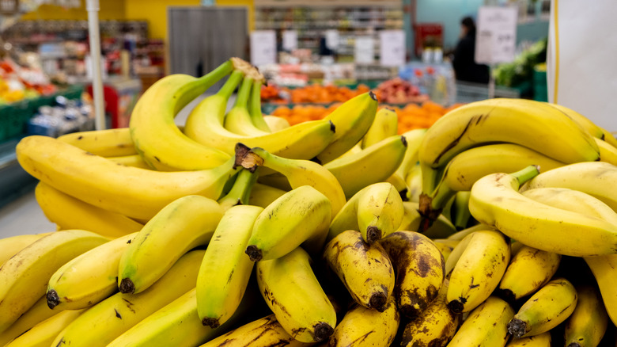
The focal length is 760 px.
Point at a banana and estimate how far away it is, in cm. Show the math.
Pixel: (115, 178)
Endpoints: (20, 162), (219, 196)
Apparent size = sqrt((219 - 20)**2 + (196 - 162)**2) = 202 px
Physical size ~ 18.5 cm
Distance from the camera = focal length * physical size / apparent size = 760 * 18.5 / 202 = 69.6 cm
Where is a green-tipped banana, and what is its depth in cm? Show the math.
Pixel: (168, 238)
Endpoints: (118, 285), (212, 200)
Apparent size = sqrt((212 - 118)**2 + (285 - 200)**2) = 127 px
Physical size ~ 10.4 cm
Distance from the camera = focal length * physical size / apparent size = 760 * 10.4 / 127 = 62.2 cm
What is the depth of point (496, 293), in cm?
63.0
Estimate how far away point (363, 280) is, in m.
0.602
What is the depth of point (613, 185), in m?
0.640
